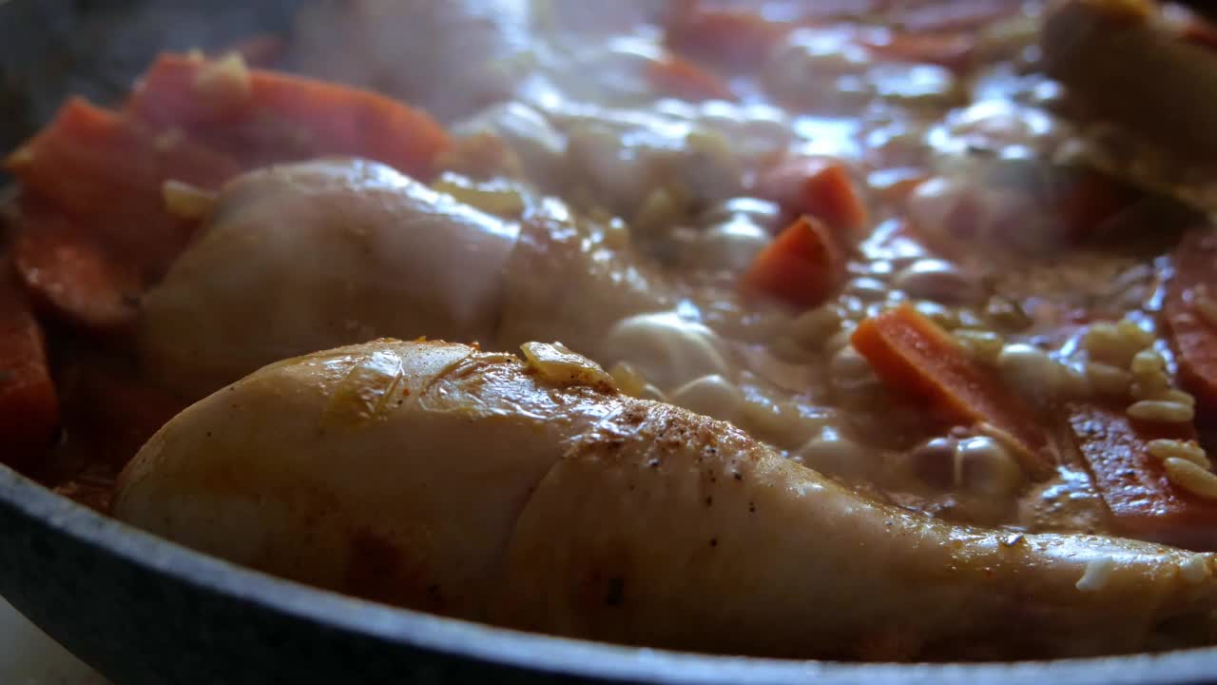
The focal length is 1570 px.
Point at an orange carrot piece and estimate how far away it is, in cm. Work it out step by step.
Location: (282, 116)
Edges: (137, 89), (446, 146)
Apparent size = √((446 − 137)² + (146 − 89)²) = 314 px
Real size ≈ 5.4 cm
Depth = focal length × real size / apparent size = 1570 × 5.4 / 314 = 27.0 cm
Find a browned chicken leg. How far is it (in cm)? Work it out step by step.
Location: (376, 273)
Edges: (146, 299), (654, 273)
Apparent size = √((654 − 146)² + (299 − 273)²) = 509 px
Real size ≈ 7.2 cm
Depth = focal length × real size / apparent size = 1570 × 7.2 / 509 = 22.2 cm
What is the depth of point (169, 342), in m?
0.223
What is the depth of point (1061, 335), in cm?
24.1
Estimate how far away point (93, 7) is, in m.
0.297
